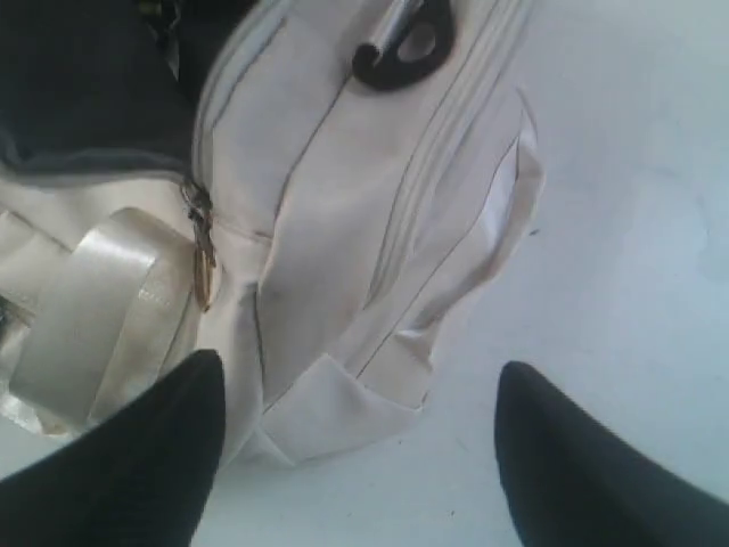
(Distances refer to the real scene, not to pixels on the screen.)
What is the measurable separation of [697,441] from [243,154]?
32.1 centimetres

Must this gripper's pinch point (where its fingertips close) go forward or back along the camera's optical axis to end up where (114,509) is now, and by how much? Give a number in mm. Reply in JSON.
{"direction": "back", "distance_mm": 52}

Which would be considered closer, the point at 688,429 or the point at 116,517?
the point at 116,517

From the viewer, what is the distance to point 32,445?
12.47 inches

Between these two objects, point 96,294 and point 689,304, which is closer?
point 96,294

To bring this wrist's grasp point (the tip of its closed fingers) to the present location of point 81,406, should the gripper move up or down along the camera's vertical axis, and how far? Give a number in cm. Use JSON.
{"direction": "down", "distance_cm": 3.9}

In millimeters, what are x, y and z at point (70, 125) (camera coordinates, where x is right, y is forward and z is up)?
(-93, 180, 39)

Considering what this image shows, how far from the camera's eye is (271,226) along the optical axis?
0.181 m

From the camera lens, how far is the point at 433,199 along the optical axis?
199 millimetres

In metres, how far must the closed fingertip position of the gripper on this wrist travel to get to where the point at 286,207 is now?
0.083

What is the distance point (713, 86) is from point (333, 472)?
1.272 ft

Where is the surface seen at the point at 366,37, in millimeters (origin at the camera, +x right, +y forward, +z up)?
(1, 207, 78)

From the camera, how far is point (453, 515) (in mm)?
319

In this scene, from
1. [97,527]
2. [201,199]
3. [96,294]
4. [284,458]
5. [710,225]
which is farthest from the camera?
[710,225]

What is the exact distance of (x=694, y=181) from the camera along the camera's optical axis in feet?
1.304

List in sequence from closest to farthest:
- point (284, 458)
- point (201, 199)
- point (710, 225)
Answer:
point (201, 199) → point (284, 458) → point (710, 225)

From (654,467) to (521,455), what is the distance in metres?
0.028

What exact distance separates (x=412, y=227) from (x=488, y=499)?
203mm

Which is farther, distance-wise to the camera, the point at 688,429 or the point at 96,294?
the point at 688,429

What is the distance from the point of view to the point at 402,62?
216mm

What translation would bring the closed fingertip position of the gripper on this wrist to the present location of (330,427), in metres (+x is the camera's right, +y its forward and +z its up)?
(-0.018, 0.192, -0.067)

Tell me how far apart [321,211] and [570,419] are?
0.370ft

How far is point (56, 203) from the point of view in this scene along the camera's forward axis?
280mm

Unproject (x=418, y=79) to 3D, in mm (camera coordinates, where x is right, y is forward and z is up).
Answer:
(21, 214, 65)

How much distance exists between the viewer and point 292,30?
8.39 inches

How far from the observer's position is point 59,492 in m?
0.066

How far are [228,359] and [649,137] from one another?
0.348 meters
